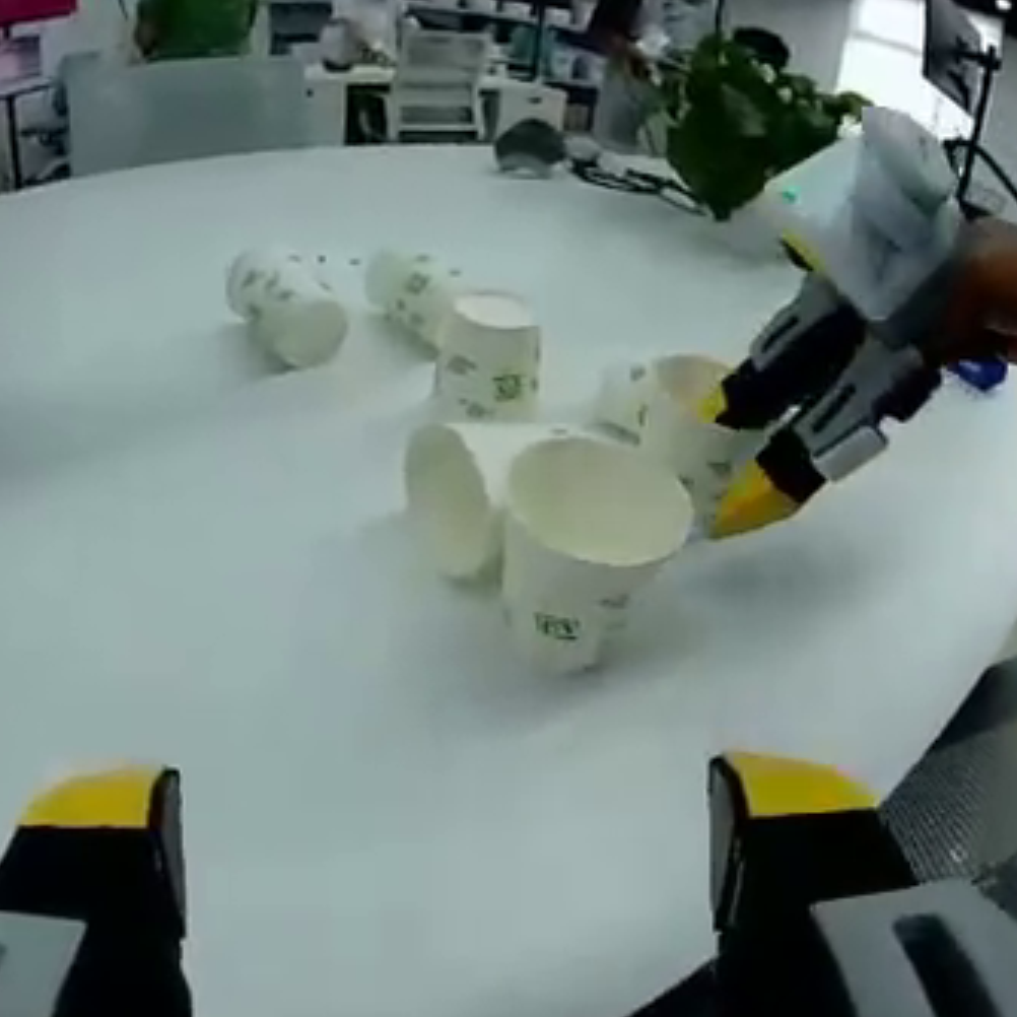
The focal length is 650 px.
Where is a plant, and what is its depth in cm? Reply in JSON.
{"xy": [744, 120], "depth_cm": 64.4}
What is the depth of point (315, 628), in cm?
28.0
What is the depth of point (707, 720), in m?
0.256
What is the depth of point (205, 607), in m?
0.282
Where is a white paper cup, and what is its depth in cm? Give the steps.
Position in the image: (455, 464)
Endpoints: (490, 424), (490, 573)
Size in the image = 573 - 424 = 149 px
Real size ~ 6.7 cm
Distance from the camera = focal length * real size / size in the image = 650 * 6.7 / 149 = 29.2 cm
